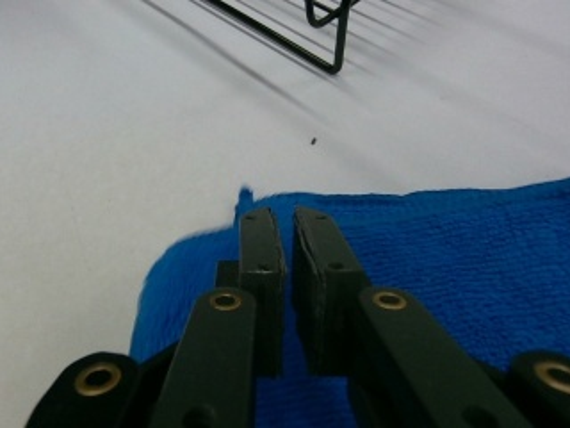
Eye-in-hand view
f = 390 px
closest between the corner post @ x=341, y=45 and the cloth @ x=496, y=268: The cloth
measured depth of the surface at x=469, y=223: 134 mm
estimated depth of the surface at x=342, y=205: 149 mm
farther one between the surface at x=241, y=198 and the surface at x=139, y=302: The surface at x=241, y=198
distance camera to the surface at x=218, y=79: 198 mm
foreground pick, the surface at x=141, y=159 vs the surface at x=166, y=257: The surface at x=166, y=257
